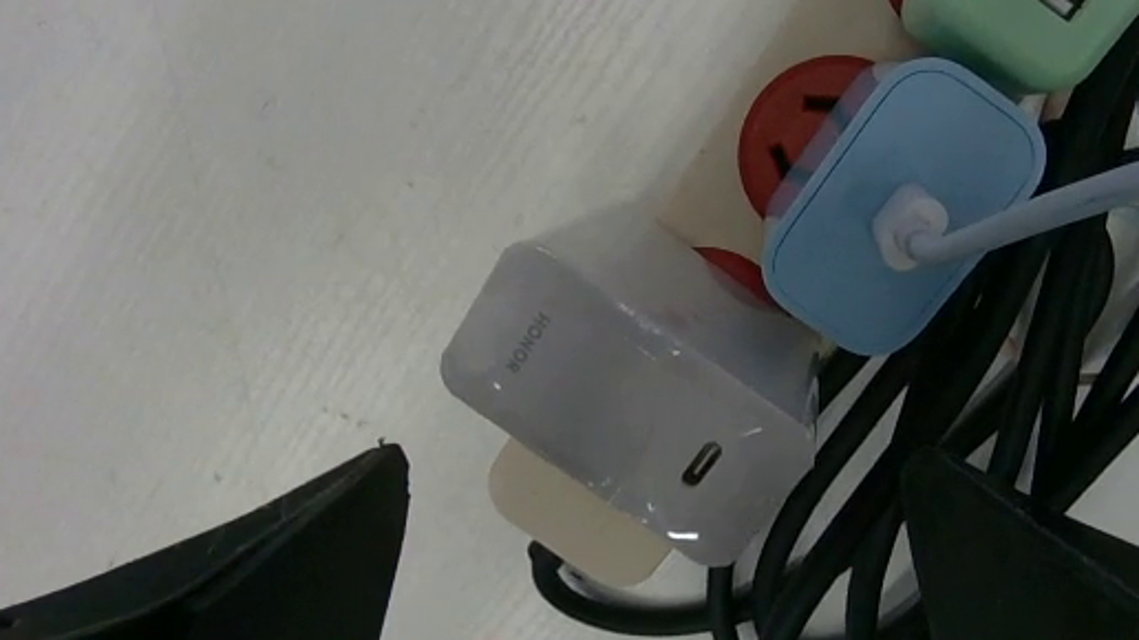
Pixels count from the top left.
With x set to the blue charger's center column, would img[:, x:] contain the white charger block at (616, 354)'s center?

no

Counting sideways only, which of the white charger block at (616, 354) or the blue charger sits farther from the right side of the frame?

the white charger block

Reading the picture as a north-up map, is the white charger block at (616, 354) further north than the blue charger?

no

